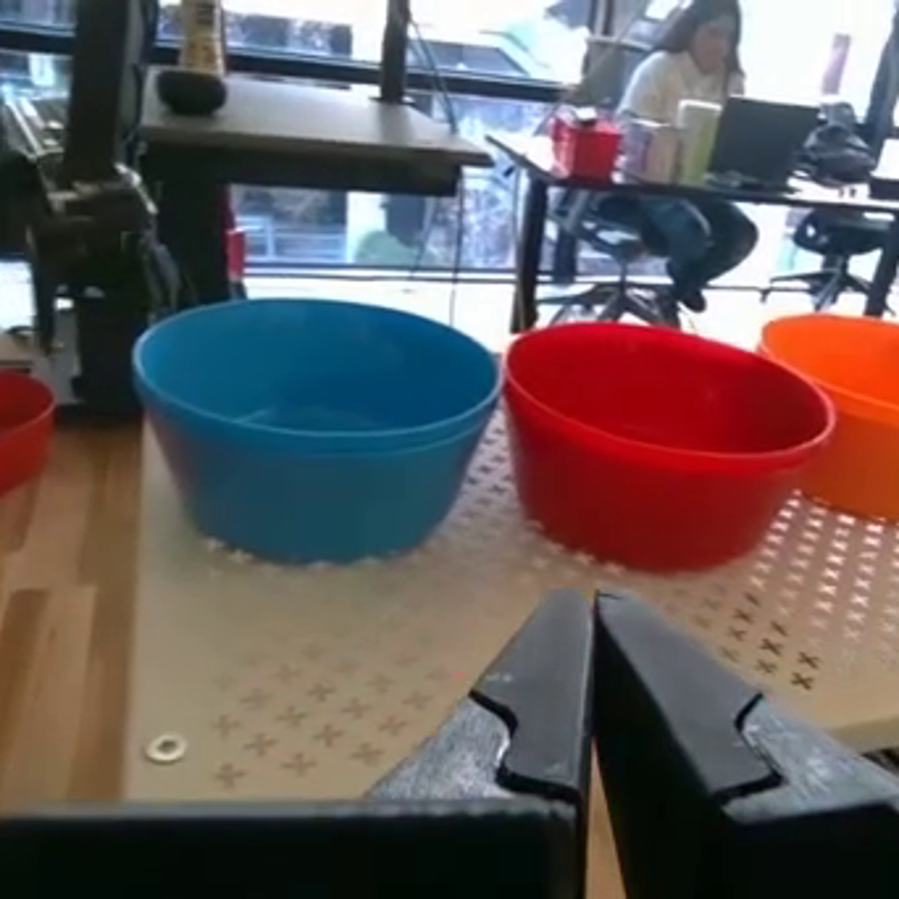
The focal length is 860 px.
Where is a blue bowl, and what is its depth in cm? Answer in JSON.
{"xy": [303, 377], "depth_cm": 31.6}
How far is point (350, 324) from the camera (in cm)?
31.5
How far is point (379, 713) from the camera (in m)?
0.215
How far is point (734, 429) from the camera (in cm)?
33.9
